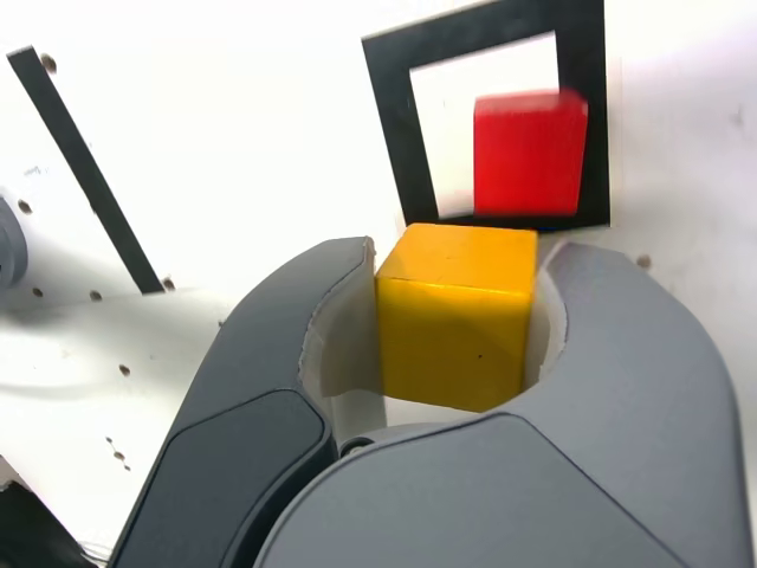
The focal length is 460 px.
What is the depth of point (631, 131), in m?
0.197
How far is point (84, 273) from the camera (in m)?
0.312
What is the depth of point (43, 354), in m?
0.367
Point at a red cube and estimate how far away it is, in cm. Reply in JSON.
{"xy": [529, 136], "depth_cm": 17.1}
